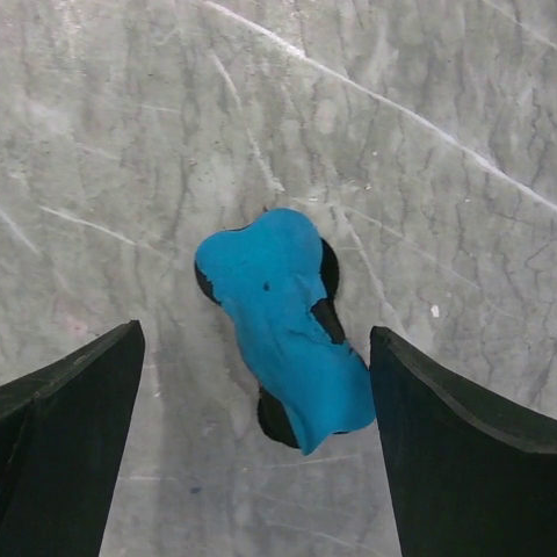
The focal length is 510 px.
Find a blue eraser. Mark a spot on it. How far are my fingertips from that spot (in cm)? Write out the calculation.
Where the fingertips would meet: pixel (251, 339), depth ≈ 14.9 cm
Blue eraser: pixel (288, 316), depth ≈ 14.7 cm
Ahead = object depth - fingertip depth = 14.7 - 14.9 = -0.2 cm
Right of the fingertips ≈ 1.1 cm
Down from the fingertips ≈ -0.7 cm
Distance = sqrt(ahead^2 + right^2 + down^2) = sqrt((-0.2)^2 + 1.1^2 + (-0.7)^2) = 1.3 cm
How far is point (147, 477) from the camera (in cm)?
18.0
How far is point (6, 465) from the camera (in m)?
0.08
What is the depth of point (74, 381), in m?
0.10
